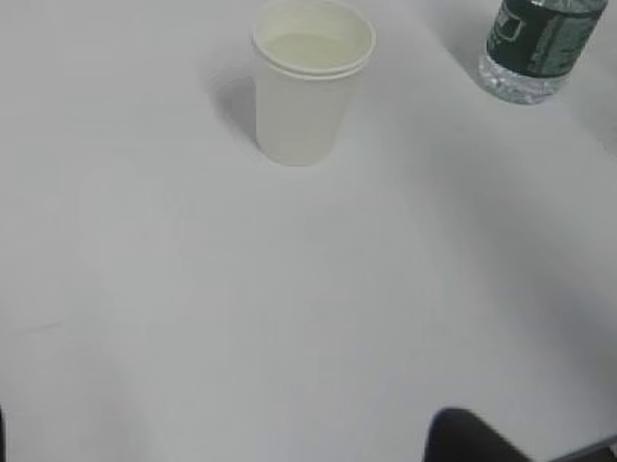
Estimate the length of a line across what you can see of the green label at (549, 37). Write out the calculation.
Real size: about 5.6 cm
Edges: (496, 19), (582, 48)
Size in the image = sqrt((582 - 496)^2 + (48 - 19)^2) = 91 px
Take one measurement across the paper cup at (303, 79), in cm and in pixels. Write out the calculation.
Real size: about 5.7 cm
Edges: (257, 60), (349, 98)
Size in the image = sqrt((349 - 257)^2 + (98 - 60)^2) = 100 px
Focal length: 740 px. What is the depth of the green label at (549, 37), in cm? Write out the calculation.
Distance = focal length * real size / size in the image = 740 * 5.6 / 91 = 45.5 cm
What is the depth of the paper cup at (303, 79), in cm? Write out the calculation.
Distance = focal length * real size / size in the image = 740 * 5.7 / 100 = 42.2 cm
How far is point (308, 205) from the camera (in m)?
0.451
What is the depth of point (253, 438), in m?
0.354
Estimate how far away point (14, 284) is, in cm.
40.8
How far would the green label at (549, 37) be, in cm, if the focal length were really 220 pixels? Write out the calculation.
Distance = focal length * real size / size in the image = 220 * 5.6 / 91 = 13.5 cm
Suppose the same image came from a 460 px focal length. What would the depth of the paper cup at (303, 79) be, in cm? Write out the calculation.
Distance = focal length * real size / size in the image = 460 * 5.7 / 100 = 26.2 cm
